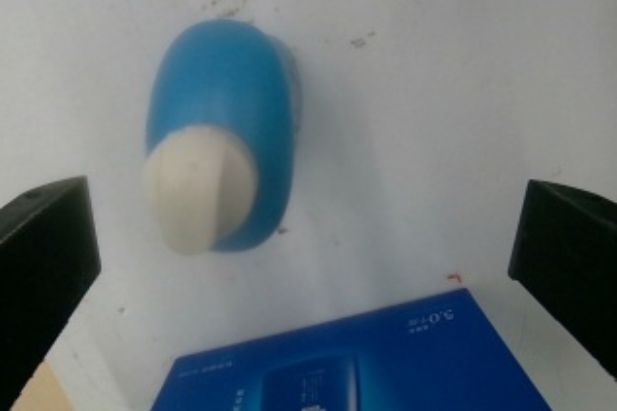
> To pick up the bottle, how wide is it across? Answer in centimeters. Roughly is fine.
5 cm
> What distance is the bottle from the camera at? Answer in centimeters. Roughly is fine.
11 cm
